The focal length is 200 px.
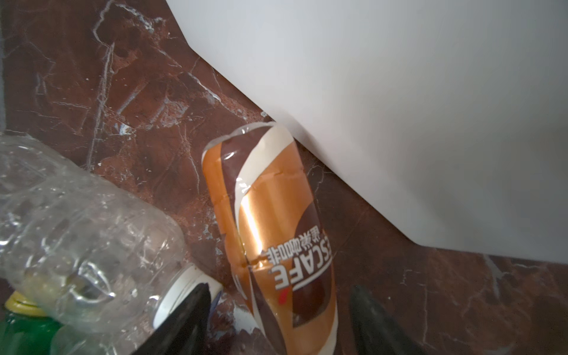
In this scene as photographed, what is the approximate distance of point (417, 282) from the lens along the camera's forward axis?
141mm

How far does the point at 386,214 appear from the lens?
142mm

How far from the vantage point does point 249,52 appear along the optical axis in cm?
11.8

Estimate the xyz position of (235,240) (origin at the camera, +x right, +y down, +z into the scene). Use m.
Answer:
(-0.020, 0.028, 0.096)

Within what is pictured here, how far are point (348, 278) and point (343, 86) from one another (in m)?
0.12

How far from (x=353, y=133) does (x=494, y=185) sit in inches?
2.01

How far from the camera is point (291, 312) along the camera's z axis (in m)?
0.09

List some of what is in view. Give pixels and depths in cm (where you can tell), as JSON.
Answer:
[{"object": "clear bottle", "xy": [76, 221]}, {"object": "brown coffee-label bottle", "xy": [276, 215], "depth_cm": 9.3}]

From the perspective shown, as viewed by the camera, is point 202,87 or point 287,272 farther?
point 202,87

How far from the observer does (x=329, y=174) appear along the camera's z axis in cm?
16.1

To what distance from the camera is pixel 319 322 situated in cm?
9.6

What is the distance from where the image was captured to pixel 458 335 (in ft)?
0.44

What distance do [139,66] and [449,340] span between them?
32.1cm

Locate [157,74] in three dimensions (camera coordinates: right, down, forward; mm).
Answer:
(-110, -90, 186)

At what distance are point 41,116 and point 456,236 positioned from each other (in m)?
0.32

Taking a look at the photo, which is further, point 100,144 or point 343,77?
point 100,144

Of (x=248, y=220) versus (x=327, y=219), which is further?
(x=327, y=219)

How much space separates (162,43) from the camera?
19.5 cm
